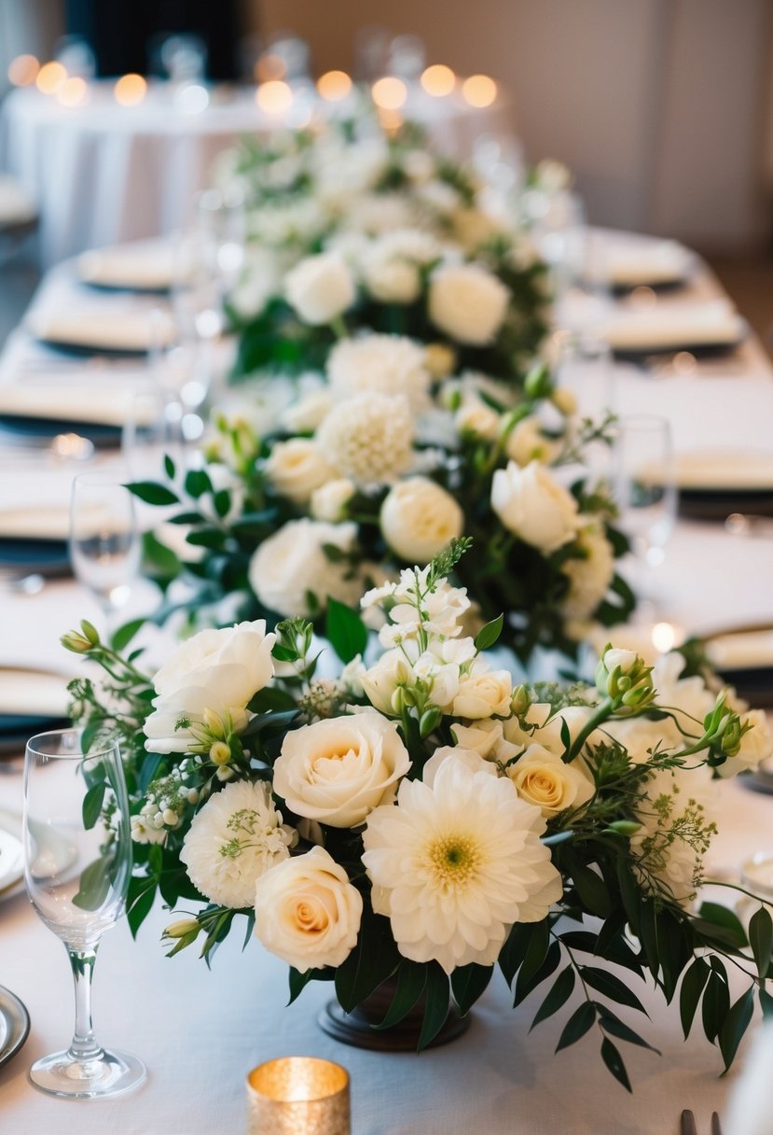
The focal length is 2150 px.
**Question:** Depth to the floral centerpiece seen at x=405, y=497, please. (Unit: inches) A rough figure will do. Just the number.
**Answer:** 62

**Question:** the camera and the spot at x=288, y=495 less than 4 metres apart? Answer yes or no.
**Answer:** yes

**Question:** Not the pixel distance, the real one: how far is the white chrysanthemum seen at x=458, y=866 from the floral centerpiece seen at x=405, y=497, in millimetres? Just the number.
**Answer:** 498

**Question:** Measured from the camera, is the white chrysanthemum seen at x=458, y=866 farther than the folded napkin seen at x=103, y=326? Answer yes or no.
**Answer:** no

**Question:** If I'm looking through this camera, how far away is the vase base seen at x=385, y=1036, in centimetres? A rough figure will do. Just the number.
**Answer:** 125

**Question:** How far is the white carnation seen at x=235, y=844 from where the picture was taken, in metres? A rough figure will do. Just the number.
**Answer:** 1.15

